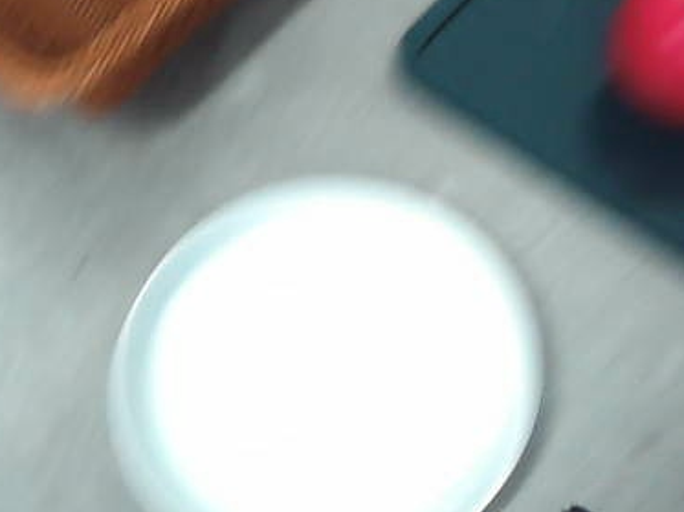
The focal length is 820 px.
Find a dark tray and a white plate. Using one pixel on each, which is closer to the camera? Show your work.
Dark tray: pixel (508, 46), depth ≈ 41.7 cm
White plate: pixel (325, 380), depth ≈ 37.7 cm
Comparison: 37.7 < 41.7
Closer: white plate
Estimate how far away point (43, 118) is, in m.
0.466
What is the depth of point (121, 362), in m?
0.386
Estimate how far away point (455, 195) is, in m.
0.398
